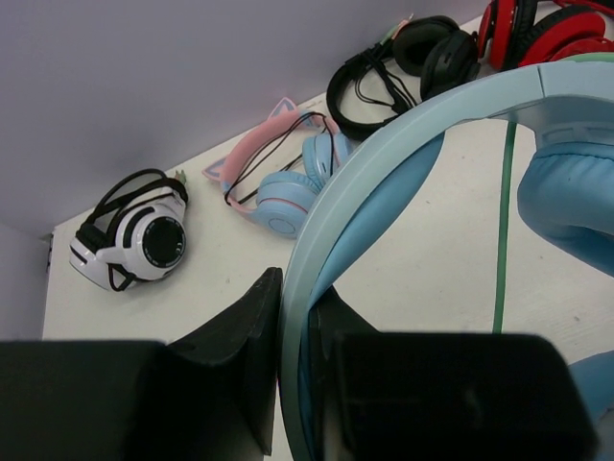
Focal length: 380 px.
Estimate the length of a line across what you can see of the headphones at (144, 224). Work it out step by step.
Actual size ≈ 17.5 cm
Edge pixels: (98, 284), (179, 181)
Apparent size = √((179 - 98)² + (284 - 181)²) = 131 px
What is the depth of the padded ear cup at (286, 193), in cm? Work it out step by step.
Actual size ≈ 7.2 cm
Edge pixels: (269, 228), (297, 173)
Apparent size = √((297 - 269)² + (228 - 173)²) = 62 px
Depth = focal length × actual size / apparent size = 380 × 7.2 / 62 = 44.1 cm
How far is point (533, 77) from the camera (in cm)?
9.8
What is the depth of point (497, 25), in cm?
43.3
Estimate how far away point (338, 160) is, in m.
0.420
